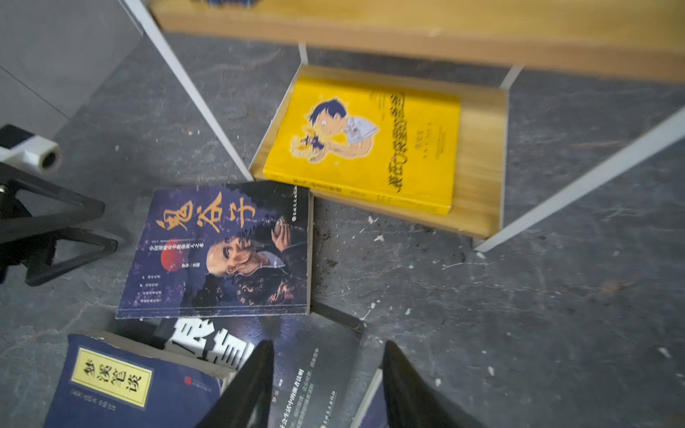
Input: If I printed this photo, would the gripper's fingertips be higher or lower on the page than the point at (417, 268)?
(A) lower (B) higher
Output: A
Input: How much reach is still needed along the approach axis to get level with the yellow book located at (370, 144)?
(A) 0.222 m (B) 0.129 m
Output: A
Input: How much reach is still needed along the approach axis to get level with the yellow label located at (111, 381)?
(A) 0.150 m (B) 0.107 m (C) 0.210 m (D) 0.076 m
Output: D
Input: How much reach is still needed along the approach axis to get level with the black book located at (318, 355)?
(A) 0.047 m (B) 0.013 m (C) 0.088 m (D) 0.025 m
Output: C
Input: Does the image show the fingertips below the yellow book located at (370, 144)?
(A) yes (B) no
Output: A
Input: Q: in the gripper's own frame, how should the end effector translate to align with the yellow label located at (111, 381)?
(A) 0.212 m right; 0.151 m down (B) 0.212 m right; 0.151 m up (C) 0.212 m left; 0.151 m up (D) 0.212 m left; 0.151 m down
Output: D
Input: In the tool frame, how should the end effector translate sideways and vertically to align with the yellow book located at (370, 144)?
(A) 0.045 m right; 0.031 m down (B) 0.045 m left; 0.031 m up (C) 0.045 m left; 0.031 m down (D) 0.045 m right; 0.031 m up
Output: D
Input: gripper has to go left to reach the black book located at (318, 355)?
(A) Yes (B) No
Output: A
